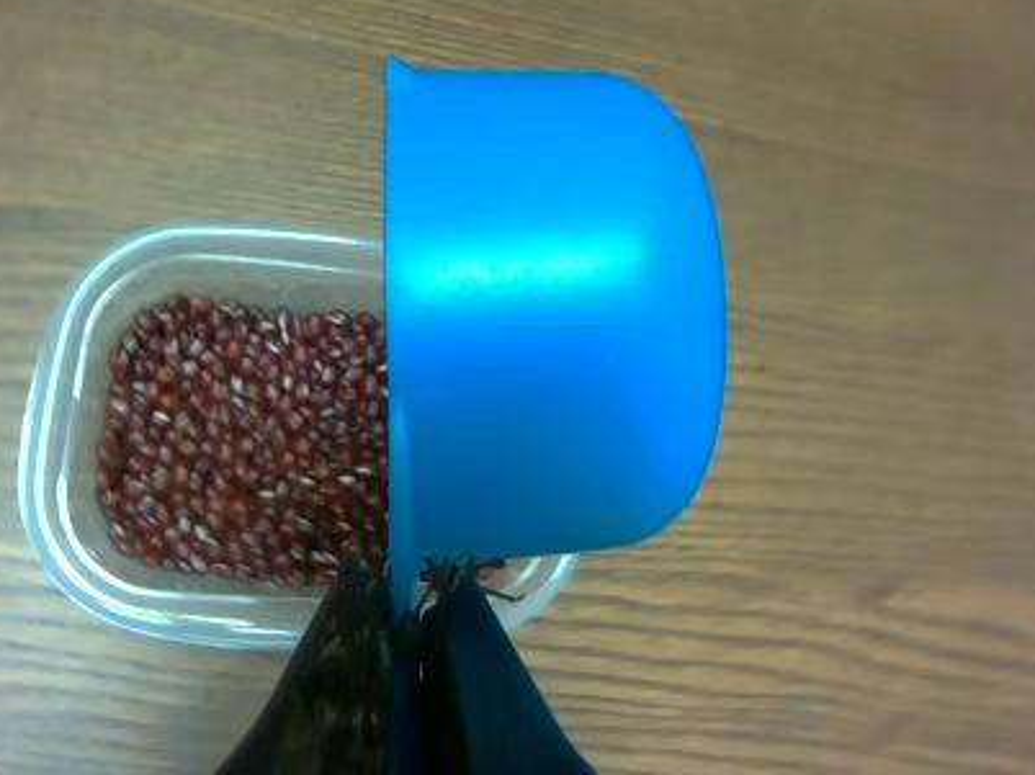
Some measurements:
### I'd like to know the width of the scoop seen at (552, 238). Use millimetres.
45 millimeters

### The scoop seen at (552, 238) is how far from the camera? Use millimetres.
108 millimeters

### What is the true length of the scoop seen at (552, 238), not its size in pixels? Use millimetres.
71 millimeters

